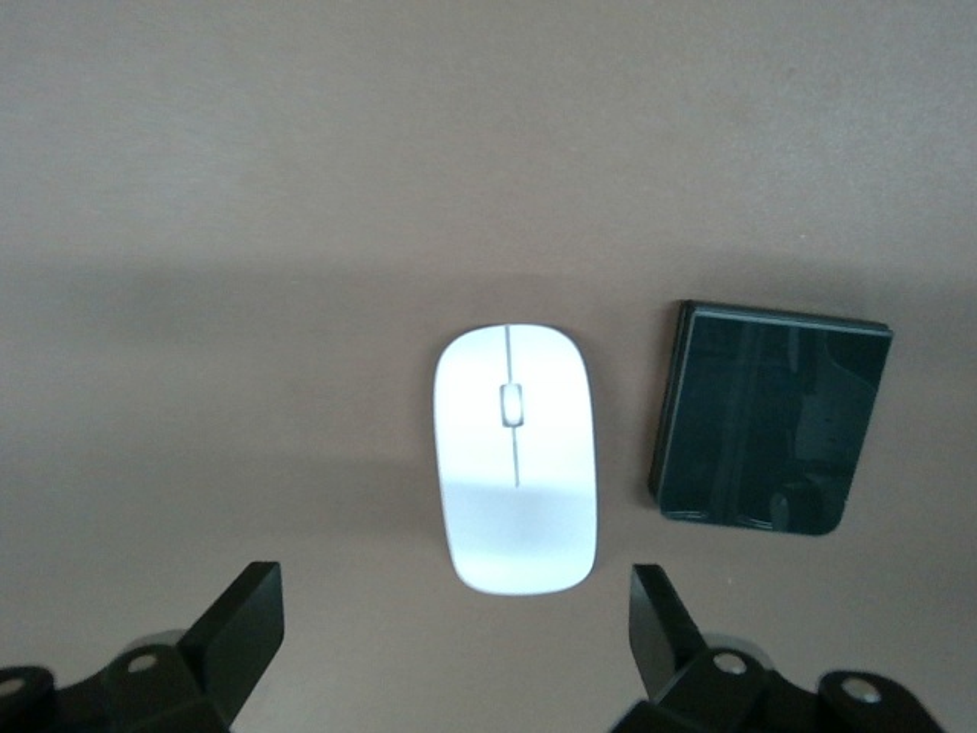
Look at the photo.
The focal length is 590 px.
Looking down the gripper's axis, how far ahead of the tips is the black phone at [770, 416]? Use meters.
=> Approx. 0.057 m.
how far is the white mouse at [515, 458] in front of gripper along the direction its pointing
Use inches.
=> Approx. 2.2 in.
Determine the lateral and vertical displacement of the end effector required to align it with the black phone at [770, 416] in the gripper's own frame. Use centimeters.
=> 11.2 cm right, 4.1 cm up.
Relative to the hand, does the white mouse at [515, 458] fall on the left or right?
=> Right.
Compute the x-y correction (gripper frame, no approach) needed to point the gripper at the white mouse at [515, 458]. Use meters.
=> 0.018 m right, 0.026 m up.
